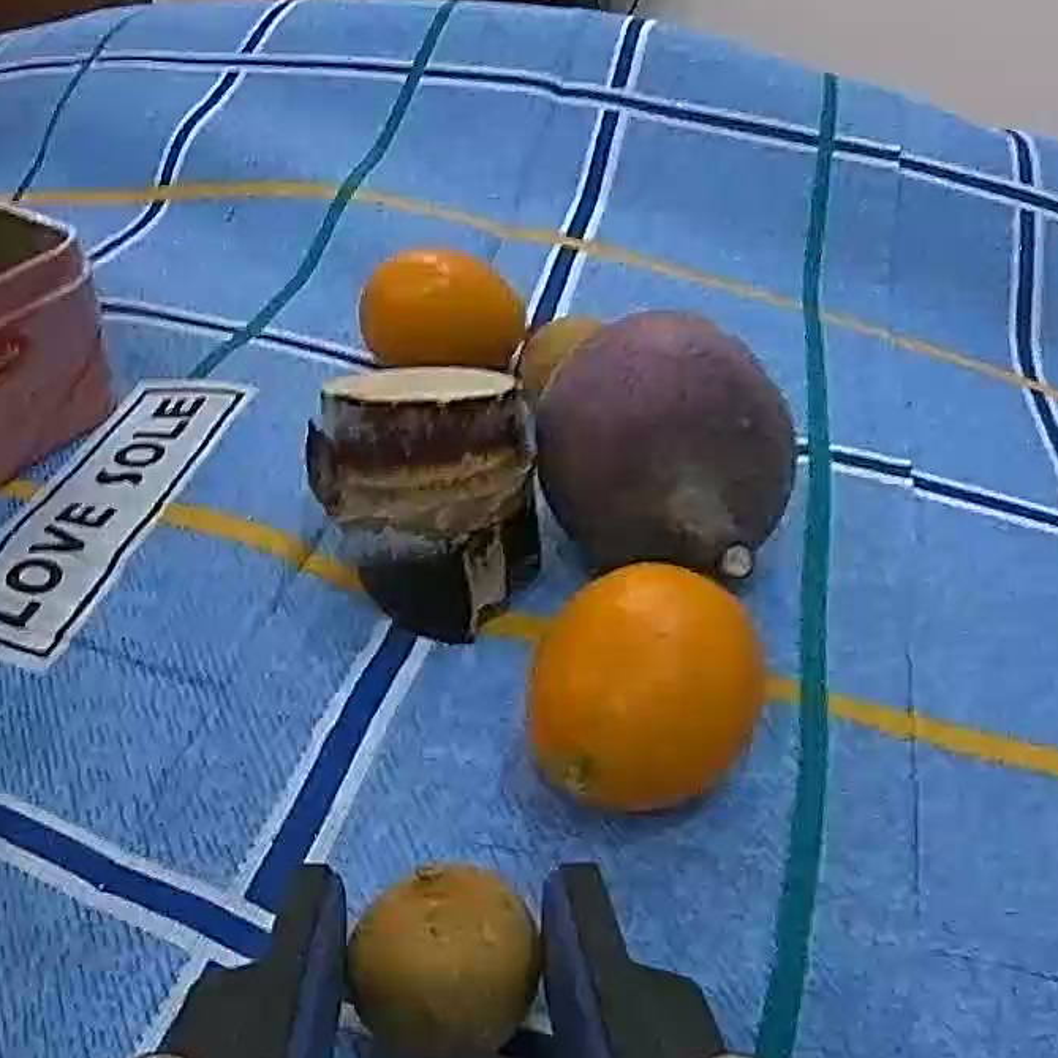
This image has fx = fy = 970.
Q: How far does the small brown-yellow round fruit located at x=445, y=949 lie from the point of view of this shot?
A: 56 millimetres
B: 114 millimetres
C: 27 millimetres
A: B
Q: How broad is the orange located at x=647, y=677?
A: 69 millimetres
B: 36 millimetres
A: B
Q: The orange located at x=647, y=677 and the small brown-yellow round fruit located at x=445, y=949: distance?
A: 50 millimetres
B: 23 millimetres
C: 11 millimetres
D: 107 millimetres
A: A
